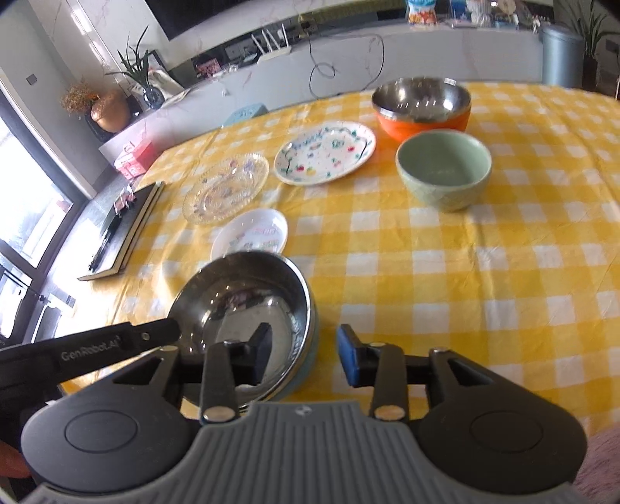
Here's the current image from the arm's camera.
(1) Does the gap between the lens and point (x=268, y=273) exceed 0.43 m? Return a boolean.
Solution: false
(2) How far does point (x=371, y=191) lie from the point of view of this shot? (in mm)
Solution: Around 321 mm.
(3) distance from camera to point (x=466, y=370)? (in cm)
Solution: About 7.3 cm.
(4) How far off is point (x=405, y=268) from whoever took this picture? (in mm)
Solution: Around 252 mm.
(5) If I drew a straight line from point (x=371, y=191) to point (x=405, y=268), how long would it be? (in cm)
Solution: They're about 11.2 cm apart.
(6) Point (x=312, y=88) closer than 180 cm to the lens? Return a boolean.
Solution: true
